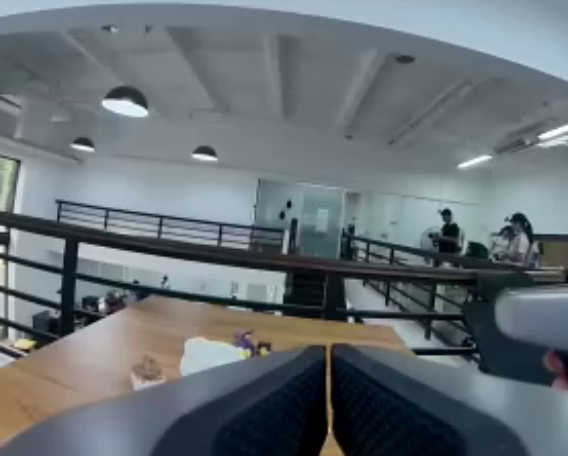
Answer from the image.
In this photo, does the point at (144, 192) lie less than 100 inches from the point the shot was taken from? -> nope
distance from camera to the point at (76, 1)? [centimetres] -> around 129.9 centimetres
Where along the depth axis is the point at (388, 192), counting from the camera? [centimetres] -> around 571.5 centimetres
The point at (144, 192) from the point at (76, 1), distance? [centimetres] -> around 496.7 centimetres
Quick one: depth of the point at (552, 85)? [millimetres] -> around 1388 millimetres
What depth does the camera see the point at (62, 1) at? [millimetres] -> around 1299 millimetres
